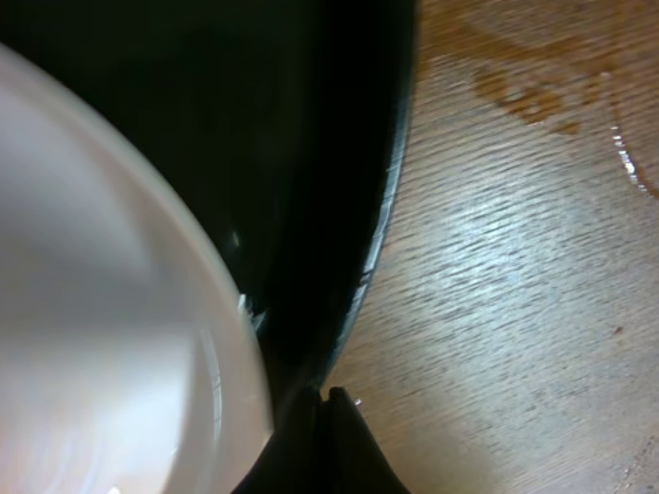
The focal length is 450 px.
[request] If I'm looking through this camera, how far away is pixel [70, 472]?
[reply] 12.6 centimetres.
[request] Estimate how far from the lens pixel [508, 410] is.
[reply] 17.1 centimetres.
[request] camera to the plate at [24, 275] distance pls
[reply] 10.7 centimetres.
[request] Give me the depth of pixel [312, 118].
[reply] 11.5 centimetres.
